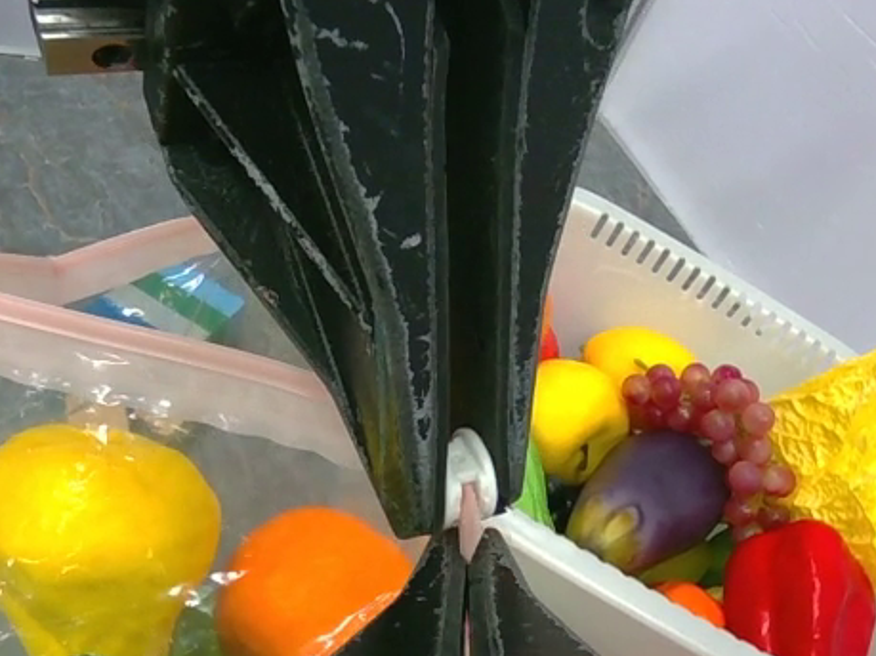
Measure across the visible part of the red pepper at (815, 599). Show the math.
True size ≈ 7.8 cm
Endpoints: (731, 557), (874, 628)
Size in pixels = sqrt((874 - 731)^2 + (628 - 557)^2) = 160 px
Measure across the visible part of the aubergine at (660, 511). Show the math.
True size ≈ 7.1 cm
Endpoints: (603, 465), (701, 544)
Size in pixels = sqrt((701 - 603)^2 + (544 - 465)^2) = 126 px
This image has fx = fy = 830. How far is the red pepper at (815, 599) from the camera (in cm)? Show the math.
Distance from the camera = focal length * true size / size in pixels = 830 * 7.8 / 160 = 40.5 cm
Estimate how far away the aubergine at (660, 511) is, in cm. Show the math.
Distance from the camera = focal length * true size / size in pixels = 830 * 7.1 / 126 = 46.8 cm
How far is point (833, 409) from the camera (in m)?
0.45
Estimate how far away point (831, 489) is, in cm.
45.2
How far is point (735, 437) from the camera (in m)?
0.46
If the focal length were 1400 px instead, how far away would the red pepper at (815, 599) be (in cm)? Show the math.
Distance from the camera = focal length * true size / size in pixels = 1400 * 7.8 / 160 = 68.2 cm
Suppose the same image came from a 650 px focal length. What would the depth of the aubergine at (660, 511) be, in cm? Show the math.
Distance from the camera = focal length * true size / size in pixels = 650 * 7.1 / 126 = 36.6 cm
